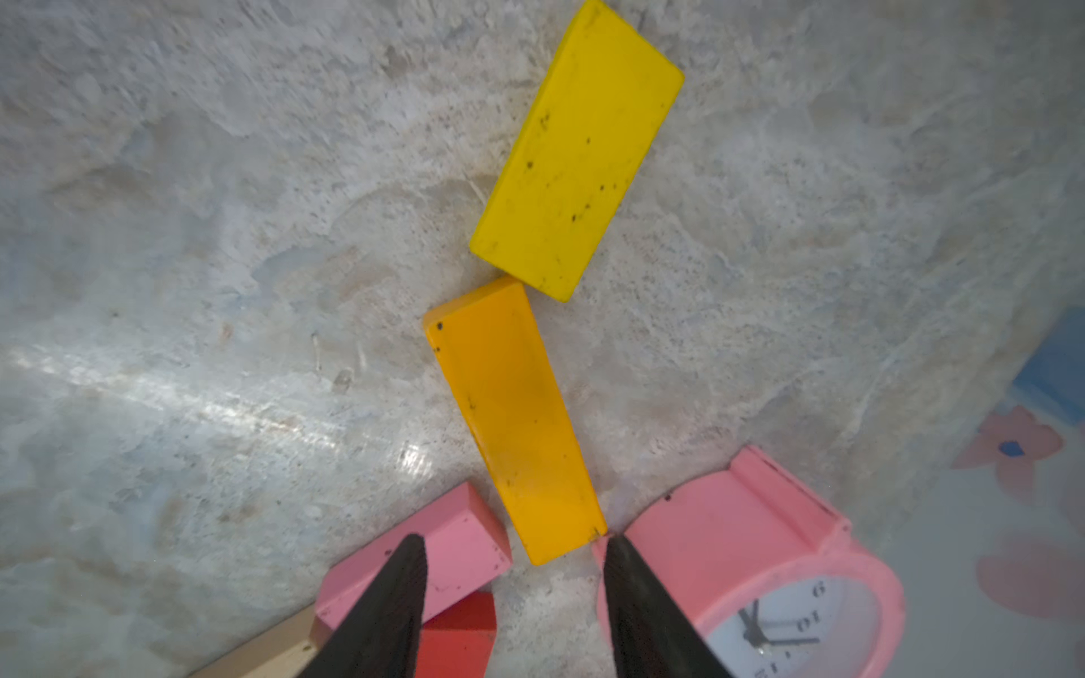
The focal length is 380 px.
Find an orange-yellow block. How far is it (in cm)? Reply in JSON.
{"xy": [510, 411], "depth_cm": 11.6}
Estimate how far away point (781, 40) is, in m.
0.111
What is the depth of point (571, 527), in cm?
13.4
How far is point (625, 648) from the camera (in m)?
0.081
